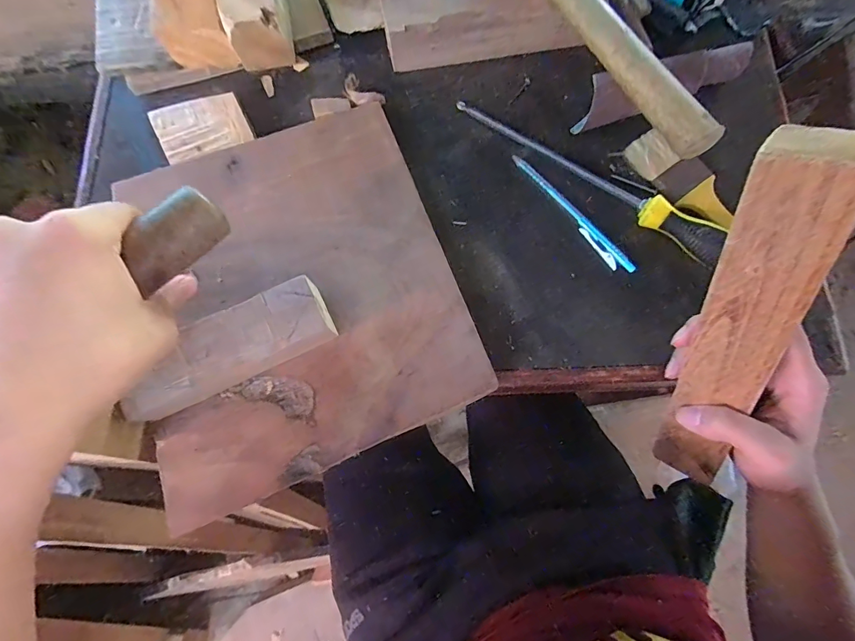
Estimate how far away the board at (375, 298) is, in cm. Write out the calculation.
Opposite edges: (156, 460), (478, 331)
True size parallel to the image plane ≈ 25.5 cm
Apparent size = √((478 − 156)² + (460 − 331)²) = 347 px
Focal length ≈ 430 px
Distance = focal length × true size / apparent size = 430 × 25.5 / 347 = 31.6 cm
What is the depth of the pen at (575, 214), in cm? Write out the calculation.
Opposite edges: (512, 156), (629, 272)
True size parallel to the image plane ≈ 13.9 cm
Apparent size = √((629 − 512)² + (272 − 156)²) = 165 px
Distance = focal length × true size / apparent size = 430 × 13.9 / 165 = 36.2 cm
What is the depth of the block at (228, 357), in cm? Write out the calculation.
Opposite edges: (120, 402), (325, 304)
True size parallel to the image plane ≈ 15.2 cm
Apparent size = √((325 − 120)² + (402 − 304)²) = 227 px
Distance = focal length × true size / apparent size = 430 × 15.2 / 227 = 28.8 cm
